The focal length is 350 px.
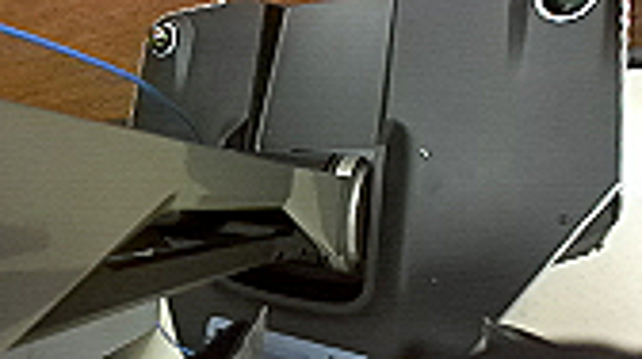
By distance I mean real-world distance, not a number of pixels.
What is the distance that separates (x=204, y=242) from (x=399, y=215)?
0.726 feet

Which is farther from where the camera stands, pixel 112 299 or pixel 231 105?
pixel 231 105

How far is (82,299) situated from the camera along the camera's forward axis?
13.5 cm

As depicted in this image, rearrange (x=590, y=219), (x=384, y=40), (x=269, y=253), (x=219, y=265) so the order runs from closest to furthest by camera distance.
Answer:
1. (x=219, y=265)
2. (x=269, y=253)
3. (x=590, y=219)
4. (x=384, y=40)

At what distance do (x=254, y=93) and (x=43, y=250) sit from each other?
0.394 metres

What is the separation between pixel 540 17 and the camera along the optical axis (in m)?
0.364

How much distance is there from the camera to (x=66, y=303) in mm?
128

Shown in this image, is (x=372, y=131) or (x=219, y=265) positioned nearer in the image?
(x=219, y=265)

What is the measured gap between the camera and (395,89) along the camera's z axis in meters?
0.403

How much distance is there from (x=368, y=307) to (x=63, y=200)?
0.320 m

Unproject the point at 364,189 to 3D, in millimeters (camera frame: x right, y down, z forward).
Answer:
(43, 9, 332)

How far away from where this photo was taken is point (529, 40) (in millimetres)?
366

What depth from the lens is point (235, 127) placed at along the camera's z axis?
48.0 centimetres

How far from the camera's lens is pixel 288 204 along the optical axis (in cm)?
25.1

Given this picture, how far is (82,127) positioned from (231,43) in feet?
1.386

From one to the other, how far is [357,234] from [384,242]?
0.188 ft

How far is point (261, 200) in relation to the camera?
0.221 m

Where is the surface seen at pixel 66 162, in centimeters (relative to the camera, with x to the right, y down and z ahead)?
(-8.9, -0.6, 12.1)

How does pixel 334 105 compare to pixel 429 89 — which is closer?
pixel 429 89

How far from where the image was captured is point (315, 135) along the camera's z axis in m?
0.458

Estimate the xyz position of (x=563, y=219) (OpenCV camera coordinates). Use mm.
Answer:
(237, 39, 336)

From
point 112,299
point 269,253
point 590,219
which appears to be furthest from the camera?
point 590,219

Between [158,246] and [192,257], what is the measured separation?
0.160ft
